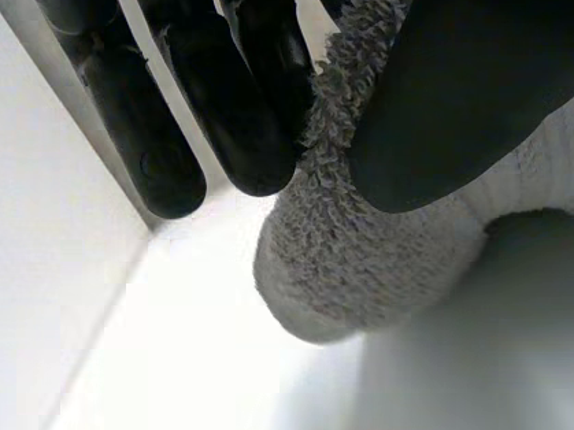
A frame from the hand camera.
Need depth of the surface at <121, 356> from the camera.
43.9 centimetres

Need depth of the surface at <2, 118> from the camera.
53.9 centimetres

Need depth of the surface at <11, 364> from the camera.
41.5 centimetres

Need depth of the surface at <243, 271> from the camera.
46.1 centimetres

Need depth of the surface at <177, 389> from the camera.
34.7 centimetres

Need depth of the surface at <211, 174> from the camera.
71.8 centimetres

